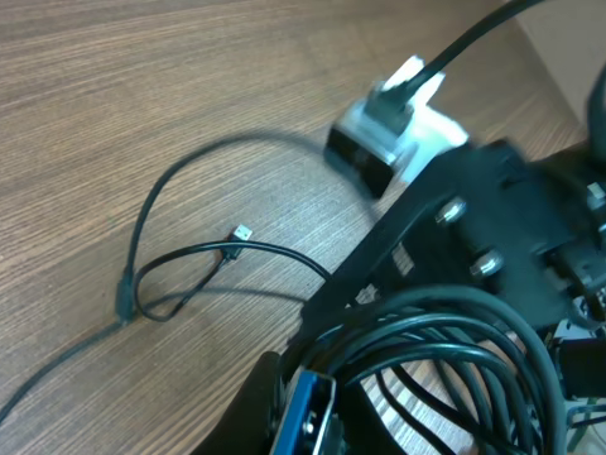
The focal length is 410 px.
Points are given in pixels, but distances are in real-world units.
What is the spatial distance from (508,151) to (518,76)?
2.182ft

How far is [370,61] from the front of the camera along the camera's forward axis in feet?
1.620

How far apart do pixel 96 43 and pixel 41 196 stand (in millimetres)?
134

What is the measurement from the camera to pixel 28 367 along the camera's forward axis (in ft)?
0.765

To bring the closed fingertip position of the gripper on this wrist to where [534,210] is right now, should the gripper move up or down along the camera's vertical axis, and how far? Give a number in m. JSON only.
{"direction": "up", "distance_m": 0.040}

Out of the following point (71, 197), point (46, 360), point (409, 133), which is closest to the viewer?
point (409, 133)

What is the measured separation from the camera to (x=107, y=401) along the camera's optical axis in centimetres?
24.8

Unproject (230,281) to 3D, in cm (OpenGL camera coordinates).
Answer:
(-5.5, -4.1, -31.4)

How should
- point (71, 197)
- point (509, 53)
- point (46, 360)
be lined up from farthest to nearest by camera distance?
point (509, 53)
point (71, 197)
point (46, 360)

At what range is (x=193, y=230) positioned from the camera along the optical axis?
1.020 feet

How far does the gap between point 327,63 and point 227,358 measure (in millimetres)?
327

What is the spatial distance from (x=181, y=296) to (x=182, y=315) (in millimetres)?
13

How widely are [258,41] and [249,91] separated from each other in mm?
65

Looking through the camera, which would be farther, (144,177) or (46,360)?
(144,177)

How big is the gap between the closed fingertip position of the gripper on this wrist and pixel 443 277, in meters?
0.072

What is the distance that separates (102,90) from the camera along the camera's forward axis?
0.308 meters

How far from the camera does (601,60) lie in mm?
736

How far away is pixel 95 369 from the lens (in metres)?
0.250

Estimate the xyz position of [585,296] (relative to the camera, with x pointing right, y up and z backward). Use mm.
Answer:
(97, -24, -138)

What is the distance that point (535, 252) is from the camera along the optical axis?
0.453 feet

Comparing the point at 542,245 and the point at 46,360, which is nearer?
the point at 542,245

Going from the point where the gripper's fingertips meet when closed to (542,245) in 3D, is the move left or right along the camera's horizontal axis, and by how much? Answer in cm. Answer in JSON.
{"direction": "right", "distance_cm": 8.3}

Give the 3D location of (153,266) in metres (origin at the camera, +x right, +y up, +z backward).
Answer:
(-0.105, -0.027, -0.288)

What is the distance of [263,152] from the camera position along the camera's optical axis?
14.52 inches

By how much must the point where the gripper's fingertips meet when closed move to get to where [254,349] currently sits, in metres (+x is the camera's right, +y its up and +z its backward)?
(-0.036, -0.057, -0.212)

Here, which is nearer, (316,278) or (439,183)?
(439,183)

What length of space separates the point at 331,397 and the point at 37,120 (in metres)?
0.295
